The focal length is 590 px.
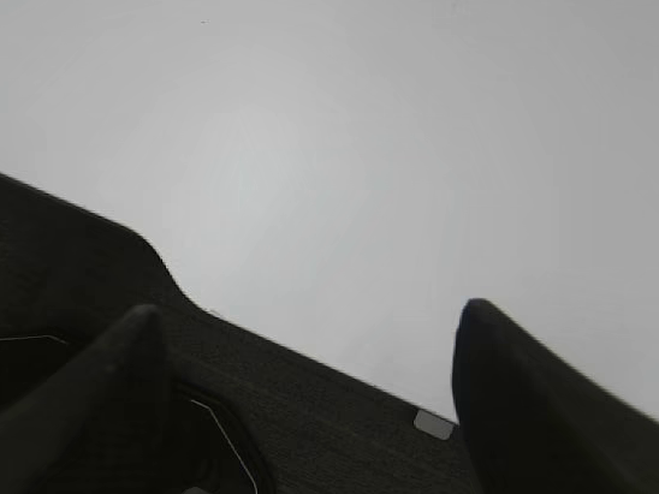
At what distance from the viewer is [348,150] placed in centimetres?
32.5

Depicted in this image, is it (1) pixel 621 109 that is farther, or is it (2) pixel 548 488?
(1) pixel 621 109

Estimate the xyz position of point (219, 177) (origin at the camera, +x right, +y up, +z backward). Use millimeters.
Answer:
(-60, 38, -320)

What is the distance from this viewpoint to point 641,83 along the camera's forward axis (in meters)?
0.34

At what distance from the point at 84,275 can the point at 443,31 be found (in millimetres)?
836

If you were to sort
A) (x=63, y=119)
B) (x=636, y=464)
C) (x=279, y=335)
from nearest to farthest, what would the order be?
(x=636, y=464), (x=279, y=335), (x=63, y=119)

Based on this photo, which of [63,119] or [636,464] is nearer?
[636,464]

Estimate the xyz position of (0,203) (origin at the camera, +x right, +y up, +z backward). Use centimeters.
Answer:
(-57.4, 7.6, -102.6)

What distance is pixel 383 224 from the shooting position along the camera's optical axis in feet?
1.03

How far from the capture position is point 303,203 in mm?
317

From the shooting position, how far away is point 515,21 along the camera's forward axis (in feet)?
1.14

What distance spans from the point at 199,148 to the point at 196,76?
45mm

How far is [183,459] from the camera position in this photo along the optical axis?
81.0cm

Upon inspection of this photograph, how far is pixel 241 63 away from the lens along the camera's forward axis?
1.106 ft

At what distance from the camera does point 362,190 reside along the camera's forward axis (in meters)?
0.32

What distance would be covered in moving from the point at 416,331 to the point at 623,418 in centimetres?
22.4

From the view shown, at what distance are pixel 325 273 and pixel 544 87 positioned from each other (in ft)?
0.54

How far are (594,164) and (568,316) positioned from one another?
0.09 metres

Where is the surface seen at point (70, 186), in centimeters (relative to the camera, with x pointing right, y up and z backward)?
(-14.0, 3.3, -31.7)

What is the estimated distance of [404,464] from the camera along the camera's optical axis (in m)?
0.96

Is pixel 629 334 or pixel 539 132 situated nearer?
pixel 629 334

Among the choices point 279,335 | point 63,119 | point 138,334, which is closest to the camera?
point 138,334

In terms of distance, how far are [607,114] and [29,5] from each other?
34.0cm
